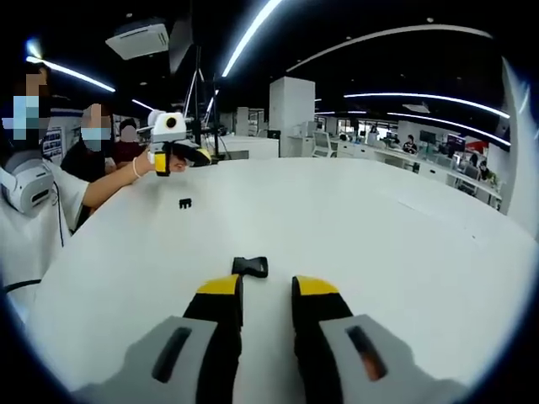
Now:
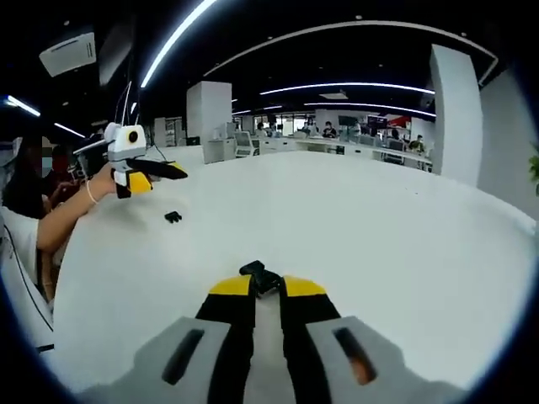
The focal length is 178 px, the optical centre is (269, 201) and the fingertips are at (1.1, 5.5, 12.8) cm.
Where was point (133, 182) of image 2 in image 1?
[157, 163]
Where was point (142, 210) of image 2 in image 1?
[167, 191]
